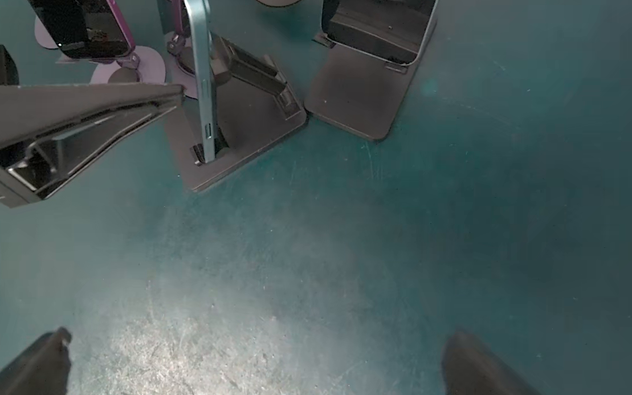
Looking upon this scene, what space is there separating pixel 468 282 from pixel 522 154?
9.2 centimetres

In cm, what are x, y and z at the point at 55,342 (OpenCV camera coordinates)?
(-6.2, 3.2, 8.9)

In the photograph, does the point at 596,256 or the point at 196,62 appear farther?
the point at 596,256

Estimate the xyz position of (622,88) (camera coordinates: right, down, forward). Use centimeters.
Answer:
(20.7, -7.4, 29.2)

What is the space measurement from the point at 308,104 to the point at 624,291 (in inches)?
8.85

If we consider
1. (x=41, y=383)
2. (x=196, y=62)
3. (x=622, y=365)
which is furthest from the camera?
(x=622, y=365)

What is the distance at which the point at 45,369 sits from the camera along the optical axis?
84 millimetres

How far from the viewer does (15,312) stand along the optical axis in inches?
12.16

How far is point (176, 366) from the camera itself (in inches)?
11.41

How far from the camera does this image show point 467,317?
278 millimetres

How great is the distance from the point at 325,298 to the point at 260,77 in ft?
0.508

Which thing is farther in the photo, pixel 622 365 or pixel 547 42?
pixel 547 42

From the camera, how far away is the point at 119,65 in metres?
0.334

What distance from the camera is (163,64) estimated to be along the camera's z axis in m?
0.336

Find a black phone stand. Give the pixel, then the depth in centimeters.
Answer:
[245, 124], 30.9 centimeters

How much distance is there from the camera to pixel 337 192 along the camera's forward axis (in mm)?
299

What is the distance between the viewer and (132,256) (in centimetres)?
30.7

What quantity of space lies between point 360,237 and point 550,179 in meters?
0.130
